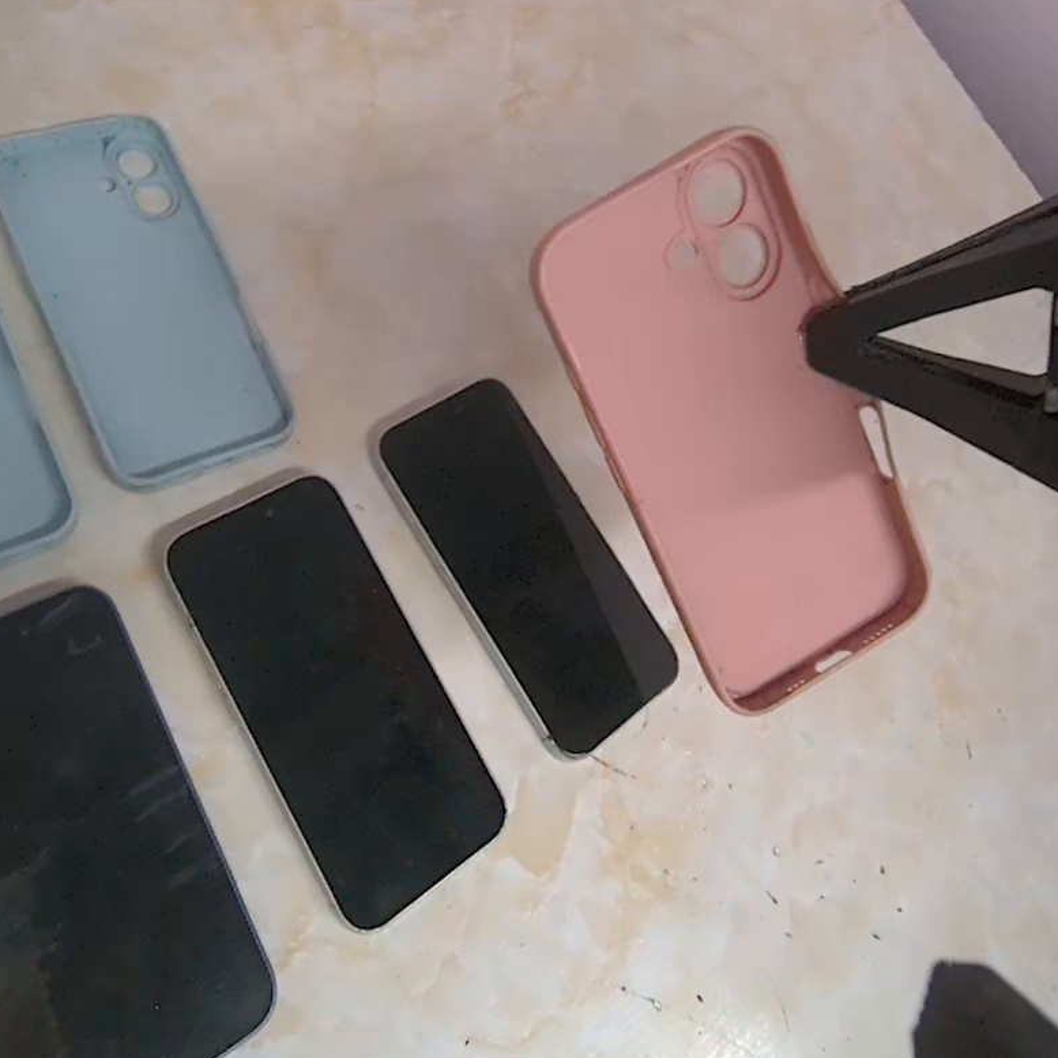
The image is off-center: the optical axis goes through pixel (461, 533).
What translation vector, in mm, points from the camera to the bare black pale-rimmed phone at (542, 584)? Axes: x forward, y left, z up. (378, -26, -32)
